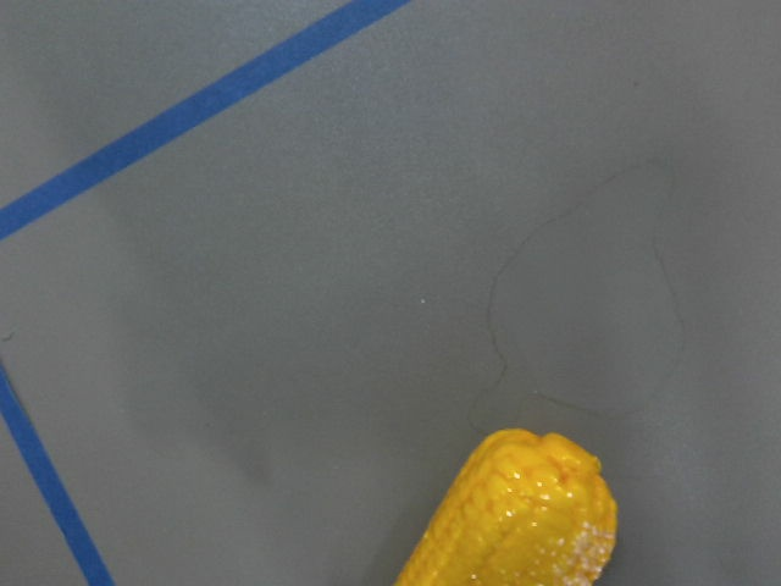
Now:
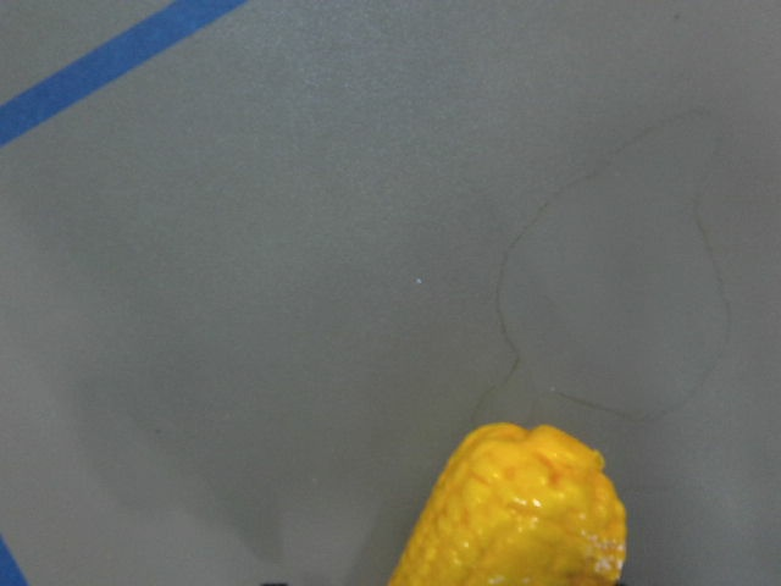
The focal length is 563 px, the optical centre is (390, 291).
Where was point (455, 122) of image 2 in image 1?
[453, 171]
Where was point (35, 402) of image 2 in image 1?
[109, 400]
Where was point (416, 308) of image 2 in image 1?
[421, 323]
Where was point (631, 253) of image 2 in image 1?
[599, 278]
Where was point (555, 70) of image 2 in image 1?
[534, 128]
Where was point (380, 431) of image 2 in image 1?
[391, 426]
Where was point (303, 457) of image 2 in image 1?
[328, 447]
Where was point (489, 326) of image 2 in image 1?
[482, 338]
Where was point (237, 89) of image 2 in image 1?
[275, 145]
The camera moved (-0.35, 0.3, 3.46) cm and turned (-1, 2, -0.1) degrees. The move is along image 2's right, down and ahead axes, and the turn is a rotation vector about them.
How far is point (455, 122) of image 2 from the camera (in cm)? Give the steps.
Same point in image 1: (453, 171)
Lens distortion: small
With the camera's turn undone = (453, 171) rotated by (1, -2, 0.1) degrees = (434, 161)
Disparity in y = 161 - 122 = 39 px
Pixels from centre = 161 - 291 = -130 px
Depth = (focal length * move down - pixels from centre * move ahead) / disparity = (563 * 0.3 - (-130) * 3.46) / 39 = (168.9 - (-449.8)) / 39 = 618.7 / 39 = 15.9 cm
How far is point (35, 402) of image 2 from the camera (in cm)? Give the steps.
Same point in image 1: (109, 400)
Lens distortion: small
With the camera's turn undone = (109, 400) rotated by (1, -2, 0.1) degrees = (85, 391)
Disparity in x = 85 - 35 = 50 px
Pixels from centre = 85 - 390 = -305 px
Depth = (focal length * move right - pixels from centre * move ahead) / disparity = (563 * (-0.35) - (-305) * 3.46) / 50 = (-197.05 - (-1055.3)) / 50 = 858.25 / 50 = 17.2 cm
